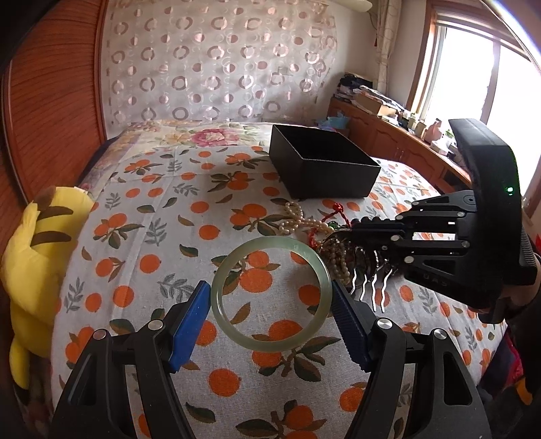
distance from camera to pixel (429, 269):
11.0 centimetres.
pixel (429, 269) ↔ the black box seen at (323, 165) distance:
16.6 centimetres.
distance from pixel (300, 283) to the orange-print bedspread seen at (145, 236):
15.8 centimetres.
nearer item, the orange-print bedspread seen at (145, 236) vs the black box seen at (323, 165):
The orange-print bedspread.
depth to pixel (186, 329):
7.3 centimetres.
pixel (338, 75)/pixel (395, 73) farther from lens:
Pixel (338, 75).
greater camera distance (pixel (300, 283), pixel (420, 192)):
Pixel (420, 192).
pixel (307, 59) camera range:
155.3 centimetres.
